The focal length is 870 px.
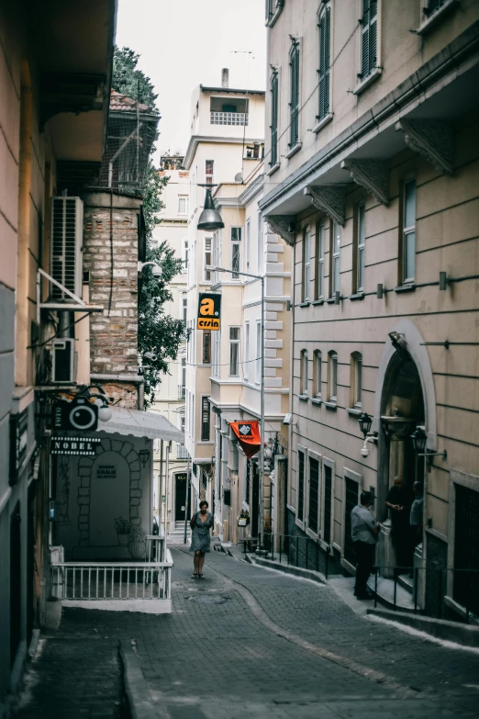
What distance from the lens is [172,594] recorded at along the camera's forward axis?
16.4 m

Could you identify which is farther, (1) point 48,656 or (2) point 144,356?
(2) point 144,356

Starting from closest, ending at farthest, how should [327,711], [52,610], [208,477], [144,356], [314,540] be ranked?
[327,711]
[52,610]
[314,540]
[144,356]
[208,477]

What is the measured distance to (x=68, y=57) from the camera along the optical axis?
9953mm

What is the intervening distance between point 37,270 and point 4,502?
4550 mm

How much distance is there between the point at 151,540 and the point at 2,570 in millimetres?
8872

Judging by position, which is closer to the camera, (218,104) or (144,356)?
(144,356)

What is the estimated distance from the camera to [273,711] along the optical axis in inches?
295

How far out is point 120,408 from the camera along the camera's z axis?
779 inches

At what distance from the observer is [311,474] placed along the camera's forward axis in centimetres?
2252

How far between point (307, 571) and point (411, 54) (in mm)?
10774

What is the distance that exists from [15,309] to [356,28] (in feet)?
34.8

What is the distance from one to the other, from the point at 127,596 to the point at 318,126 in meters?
10.6

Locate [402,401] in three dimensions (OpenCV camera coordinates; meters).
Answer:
(3.01, 0.78, 16.16)

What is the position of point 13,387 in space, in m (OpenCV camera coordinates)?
(-2.06, 0.26, 7.95)

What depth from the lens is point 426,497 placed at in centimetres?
1359

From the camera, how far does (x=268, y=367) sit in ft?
93.4

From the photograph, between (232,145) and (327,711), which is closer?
(327,711)

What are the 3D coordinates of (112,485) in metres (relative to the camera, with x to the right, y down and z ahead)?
(-2.49, 2.47, 17.12)

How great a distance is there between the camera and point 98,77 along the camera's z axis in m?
10.4

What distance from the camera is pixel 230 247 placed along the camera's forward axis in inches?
1431

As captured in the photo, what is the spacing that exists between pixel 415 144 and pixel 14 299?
23.1 feet

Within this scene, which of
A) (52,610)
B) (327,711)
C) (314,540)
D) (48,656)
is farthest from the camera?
(314,540)
